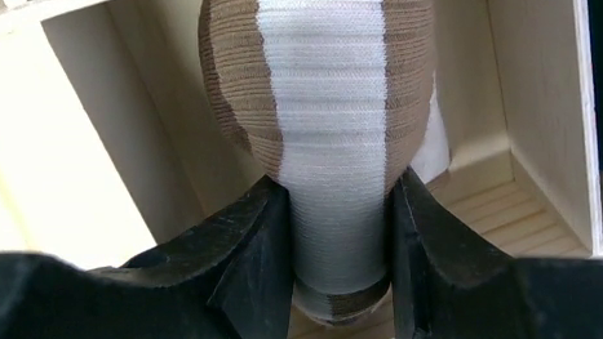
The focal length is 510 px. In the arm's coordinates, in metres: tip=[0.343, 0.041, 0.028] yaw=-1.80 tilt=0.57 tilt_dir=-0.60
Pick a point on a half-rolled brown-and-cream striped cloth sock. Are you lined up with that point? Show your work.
Half-rolled brown-and-cream striped cloth sock: pixel (319, 45)
Where the gripper would land: (344, 169)
Error right in the picture ≈ -0.011 m
Error up in the picture ≈ 0.046 m
Picture right, in the arm's axes = (cos(yaw), sin(yaw)) = (cos(-1.80), sin(-1.80)) = (-0.227, -0.974)
Picture up, in the arm's axes = (-sin(yaw), cos(yaw)) = (0.974, -0.227)
Move = error right × picture right + error up × picture up = -0.011 × (-0.227, -0.974) + 0.046 × (0.974, -0.227) = (0.047, 0.000) m
New position = tip + move = (0.343, 0.041) + (0.047, 0.000) = (0.390, 0.041) m
Length of the move = √(0.047² + 0.000²) = 0.047 m
Lined up (within 0.02 m)? 0.047 ≥ 0.02, so no
